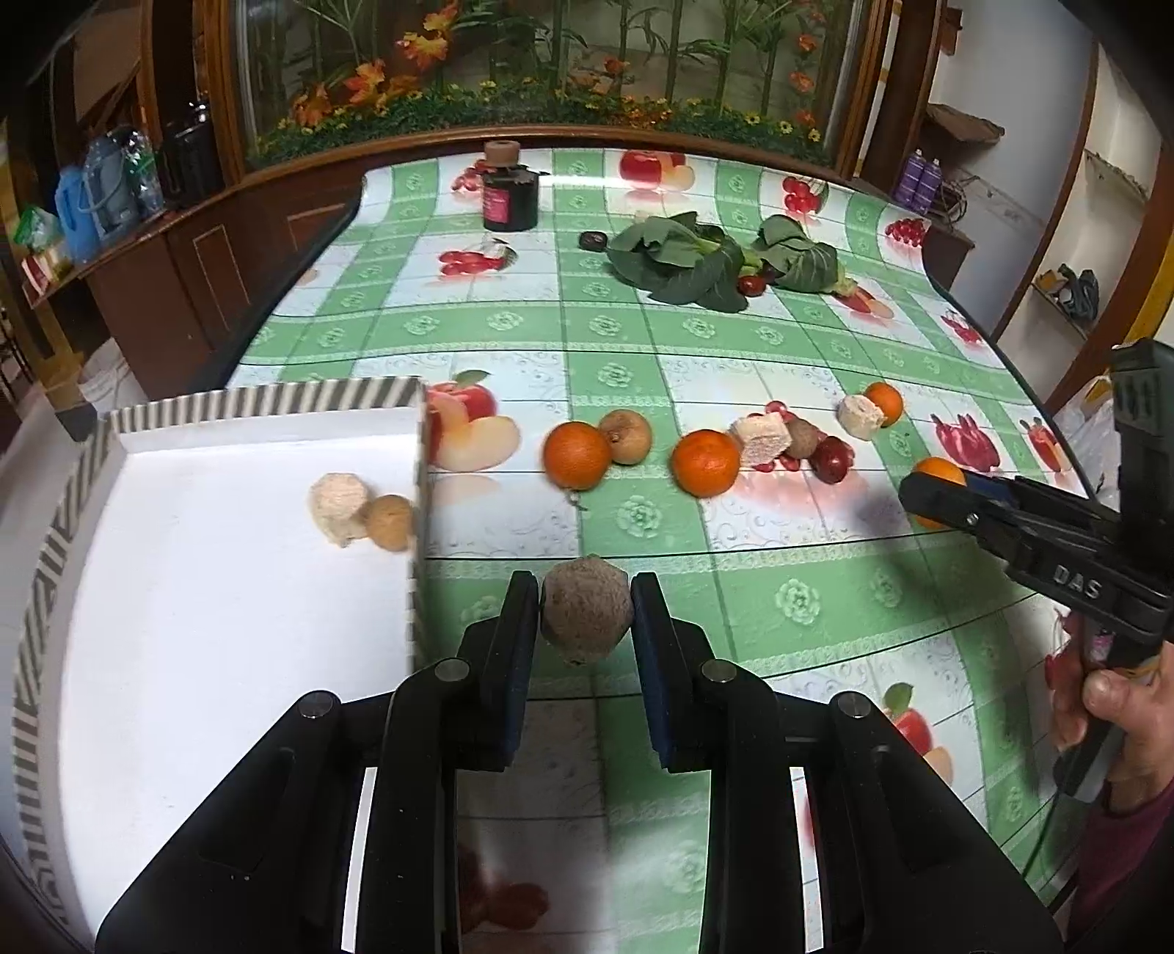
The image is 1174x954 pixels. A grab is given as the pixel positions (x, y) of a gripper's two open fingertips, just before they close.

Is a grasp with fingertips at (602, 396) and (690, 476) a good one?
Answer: No

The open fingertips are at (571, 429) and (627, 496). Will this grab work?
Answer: Yes

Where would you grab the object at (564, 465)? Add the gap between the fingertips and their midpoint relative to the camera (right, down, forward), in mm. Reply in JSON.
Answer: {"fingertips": [[528, 482], [657, 438]], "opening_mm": 70, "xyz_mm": [7, -10, 216]}

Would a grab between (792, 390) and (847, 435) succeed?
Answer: No

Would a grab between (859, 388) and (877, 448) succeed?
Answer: Yes

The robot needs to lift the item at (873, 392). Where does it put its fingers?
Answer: [[844, 390], [892, 443]]

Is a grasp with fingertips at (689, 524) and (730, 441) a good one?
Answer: No

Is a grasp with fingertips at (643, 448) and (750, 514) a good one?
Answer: No

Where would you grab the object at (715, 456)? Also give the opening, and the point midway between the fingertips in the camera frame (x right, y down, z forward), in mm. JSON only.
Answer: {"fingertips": [[691, 423], [711, 539]], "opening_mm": 71, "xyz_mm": [58, -2, 215]}

